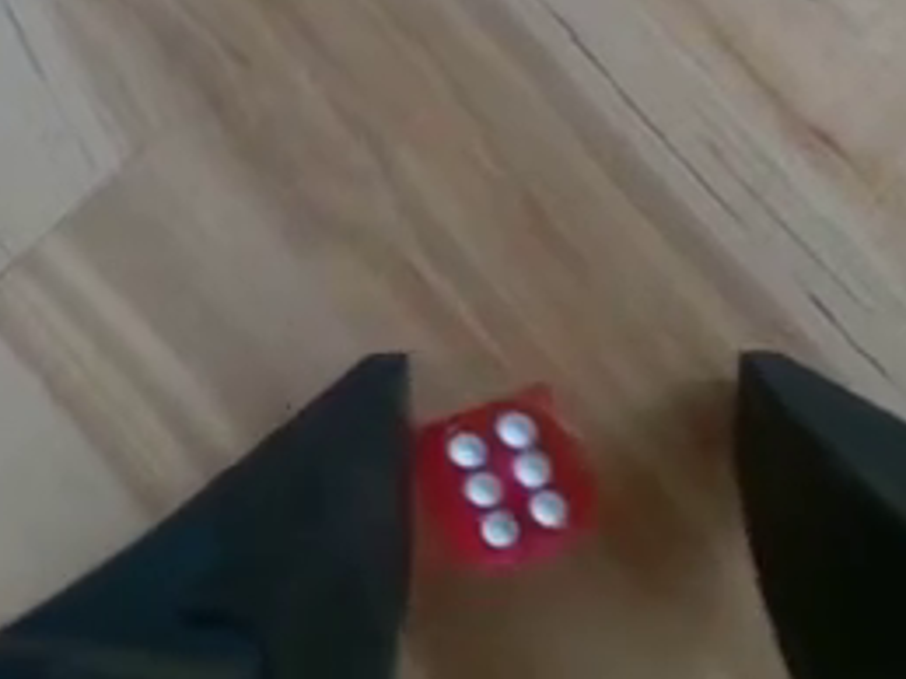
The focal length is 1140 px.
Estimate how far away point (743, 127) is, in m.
0.116
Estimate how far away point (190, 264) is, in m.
0.114
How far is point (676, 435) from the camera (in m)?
0.112
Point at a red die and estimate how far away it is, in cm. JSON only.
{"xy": [505, 484], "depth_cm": 10.8}
